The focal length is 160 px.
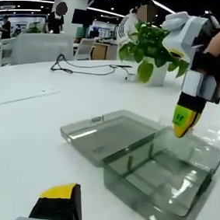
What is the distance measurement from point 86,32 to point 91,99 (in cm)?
382.2

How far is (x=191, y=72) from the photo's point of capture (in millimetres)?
192

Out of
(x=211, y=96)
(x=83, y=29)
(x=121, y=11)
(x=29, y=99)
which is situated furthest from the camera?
(x=121, y=11)

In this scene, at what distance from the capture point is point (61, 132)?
282 millimetres

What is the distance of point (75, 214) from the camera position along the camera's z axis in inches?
3.24

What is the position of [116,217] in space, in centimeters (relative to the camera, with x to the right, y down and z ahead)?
(-0.2, 12.8, 16.9)

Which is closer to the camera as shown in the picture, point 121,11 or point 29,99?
point 29,99

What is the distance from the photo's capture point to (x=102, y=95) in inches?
22.15

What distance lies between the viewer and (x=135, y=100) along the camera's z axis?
0.548 metres

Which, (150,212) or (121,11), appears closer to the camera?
(150,212)

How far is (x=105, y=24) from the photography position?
210.38 inches

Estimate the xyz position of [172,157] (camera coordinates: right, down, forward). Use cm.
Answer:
(11.3, 9.0, 28.2)

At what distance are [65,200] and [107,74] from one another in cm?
82.9

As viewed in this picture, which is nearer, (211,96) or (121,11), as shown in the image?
(211,96)

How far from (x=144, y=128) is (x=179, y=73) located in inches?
19.61

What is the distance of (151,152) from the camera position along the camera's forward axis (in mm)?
278

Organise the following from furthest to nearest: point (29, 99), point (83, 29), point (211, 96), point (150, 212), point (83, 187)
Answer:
point (83, 29) > point (29, 99) > point (83, 187) > point (211, 96) > point (150, 212)

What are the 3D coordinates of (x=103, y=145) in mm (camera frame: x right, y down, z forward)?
(-12, 56, 261)

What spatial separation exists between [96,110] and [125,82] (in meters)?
0.369

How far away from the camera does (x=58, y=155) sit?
269 millimetres

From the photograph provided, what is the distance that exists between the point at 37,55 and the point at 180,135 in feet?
3.746

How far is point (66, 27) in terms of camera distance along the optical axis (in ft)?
13.618

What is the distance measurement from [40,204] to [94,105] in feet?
1.308
